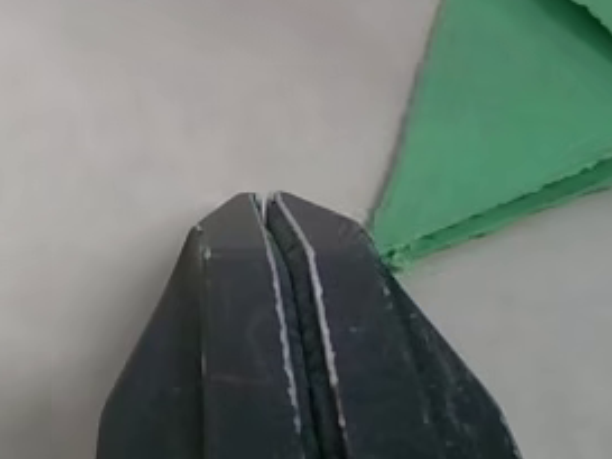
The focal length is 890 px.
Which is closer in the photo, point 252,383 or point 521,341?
point 252,383

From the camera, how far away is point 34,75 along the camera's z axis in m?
0.12

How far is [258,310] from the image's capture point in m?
0.07

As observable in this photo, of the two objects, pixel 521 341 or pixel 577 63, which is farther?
pixel 577 63

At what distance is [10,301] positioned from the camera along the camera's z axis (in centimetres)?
10.1

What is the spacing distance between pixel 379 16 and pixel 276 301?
7.5 centimetres

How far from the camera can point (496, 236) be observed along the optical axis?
0.11 m

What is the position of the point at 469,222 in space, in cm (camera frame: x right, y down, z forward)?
(2.0, -0.1, 11.3)

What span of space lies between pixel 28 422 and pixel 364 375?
0.146 ft

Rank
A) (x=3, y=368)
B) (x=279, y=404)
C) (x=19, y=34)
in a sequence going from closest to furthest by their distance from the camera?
1. (x=279, y=404)
2. (x=3, y=368)
3. (x=19, y=34)

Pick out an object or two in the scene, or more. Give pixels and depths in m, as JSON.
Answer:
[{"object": "paper", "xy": [599, 36], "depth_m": 0.132}]

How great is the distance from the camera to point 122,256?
106mm

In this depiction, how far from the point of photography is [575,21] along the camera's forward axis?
13.4cm

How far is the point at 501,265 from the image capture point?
112 millimetres

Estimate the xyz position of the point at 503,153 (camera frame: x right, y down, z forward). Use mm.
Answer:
(25, -10, 118)

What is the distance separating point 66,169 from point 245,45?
0.03 m

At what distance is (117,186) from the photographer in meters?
0.11
